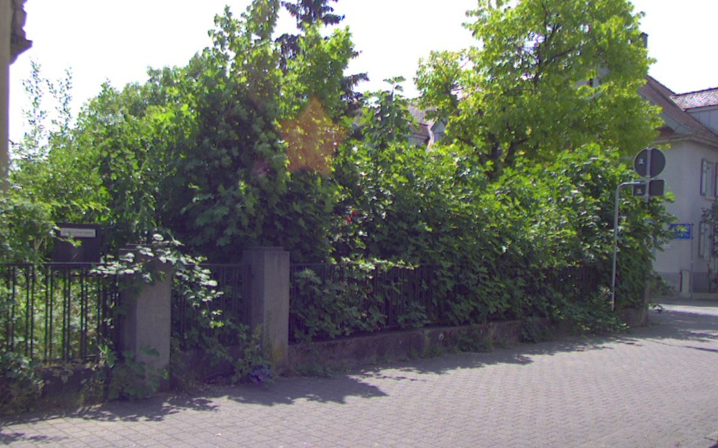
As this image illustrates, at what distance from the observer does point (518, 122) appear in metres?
24.2

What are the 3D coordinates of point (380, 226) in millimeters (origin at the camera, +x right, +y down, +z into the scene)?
(299, 34, 10250)

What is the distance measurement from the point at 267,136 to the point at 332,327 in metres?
2.44

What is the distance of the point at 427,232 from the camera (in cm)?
1065

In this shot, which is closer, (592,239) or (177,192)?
(177,192)

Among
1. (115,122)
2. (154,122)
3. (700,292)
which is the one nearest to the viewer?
(154,122)

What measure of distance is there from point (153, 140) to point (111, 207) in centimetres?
99

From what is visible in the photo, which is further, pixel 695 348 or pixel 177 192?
pixel 695 348

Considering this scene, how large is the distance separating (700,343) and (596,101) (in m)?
14.9

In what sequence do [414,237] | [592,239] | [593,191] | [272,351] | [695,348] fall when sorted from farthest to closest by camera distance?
[593,191] > [592,239] > [695,348] > [414,237] > [272,351]

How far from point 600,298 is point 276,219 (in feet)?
28.1

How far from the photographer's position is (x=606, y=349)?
11.5 m

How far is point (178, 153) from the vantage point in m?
9.21

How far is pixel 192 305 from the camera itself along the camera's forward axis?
711cm

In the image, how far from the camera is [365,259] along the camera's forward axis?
9469 mm

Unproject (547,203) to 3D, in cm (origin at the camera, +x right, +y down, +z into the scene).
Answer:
(389, -39, 1485)

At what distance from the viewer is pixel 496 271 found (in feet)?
39.3

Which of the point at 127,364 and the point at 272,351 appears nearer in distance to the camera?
the point at 127,364

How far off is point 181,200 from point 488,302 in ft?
18.4

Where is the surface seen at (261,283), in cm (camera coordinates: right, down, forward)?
(-115, 67, 774)

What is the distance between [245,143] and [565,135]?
656 inches

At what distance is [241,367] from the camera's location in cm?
729

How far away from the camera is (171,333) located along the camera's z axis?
6842 millimetres
